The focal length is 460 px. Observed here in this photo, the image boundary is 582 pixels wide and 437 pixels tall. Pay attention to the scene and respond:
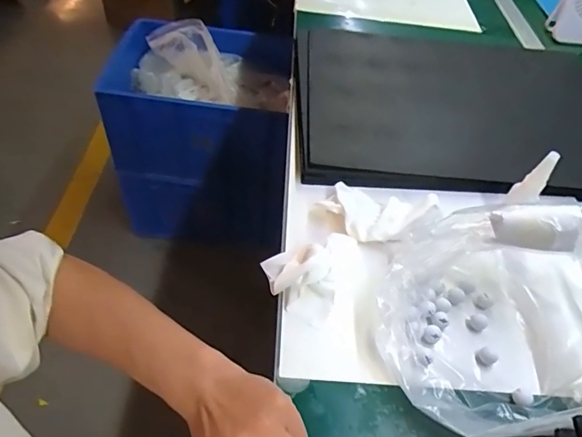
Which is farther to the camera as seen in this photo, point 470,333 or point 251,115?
point 251,115

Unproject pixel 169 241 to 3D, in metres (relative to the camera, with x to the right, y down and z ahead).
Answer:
(-0.429, 0.082, 1.616)

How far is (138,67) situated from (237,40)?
1.039 feet

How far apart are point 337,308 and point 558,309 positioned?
9.36 inches

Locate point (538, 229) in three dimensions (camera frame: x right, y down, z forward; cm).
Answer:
(21.8, 1.0, 40.3)

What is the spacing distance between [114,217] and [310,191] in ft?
4.275

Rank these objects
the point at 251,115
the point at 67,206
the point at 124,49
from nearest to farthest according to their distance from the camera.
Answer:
1. the point at 251,115
2. the point at 124,49
3. the point at 67,206

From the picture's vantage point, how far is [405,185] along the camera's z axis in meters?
0.588

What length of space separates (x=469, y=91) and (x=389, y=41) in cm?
18.5

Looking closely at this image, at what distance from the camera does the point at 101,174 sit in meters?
1.623

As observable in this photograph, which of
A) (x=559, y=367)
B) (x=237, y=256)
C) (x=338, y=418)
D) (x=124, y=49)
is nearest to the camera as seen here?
(x=338, y=418)

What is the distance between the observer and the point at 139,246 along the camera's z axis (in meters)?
1.675

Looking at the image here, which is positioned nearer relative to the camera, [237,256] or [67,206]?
[237,256]

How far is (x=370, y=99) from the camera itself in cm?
65.7

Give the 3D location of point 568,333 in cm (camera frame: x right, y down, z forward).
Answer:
(28.0, 11.6, 46.0)

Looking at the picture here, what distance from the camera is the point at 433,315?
0.452 m

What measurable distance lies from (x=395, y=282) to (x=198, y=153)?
3.166 feet

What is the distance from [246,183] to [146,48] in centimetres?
51.6

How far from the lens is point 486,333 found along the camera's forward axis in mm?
456

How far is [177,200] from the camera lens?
1471mm

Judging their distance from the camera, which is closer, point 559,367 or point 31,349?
point 31,349

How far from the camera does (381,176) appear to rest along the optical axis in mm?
581

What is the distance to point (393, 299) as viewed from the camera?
43.5 centimetres
